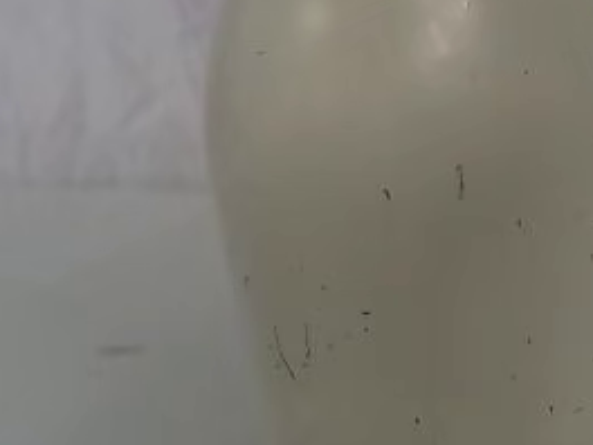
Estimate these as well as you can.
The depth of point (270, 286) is 133 millimetres.
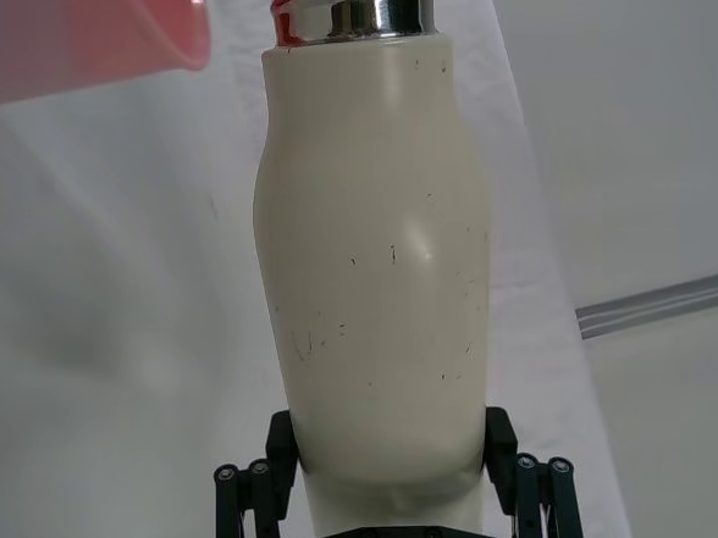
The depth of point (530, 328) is 561 millimetres.
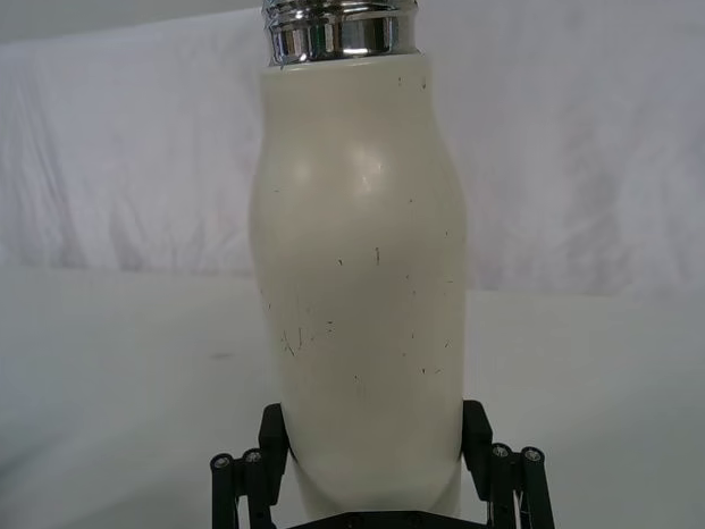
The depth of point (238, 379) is 373 millimetres.
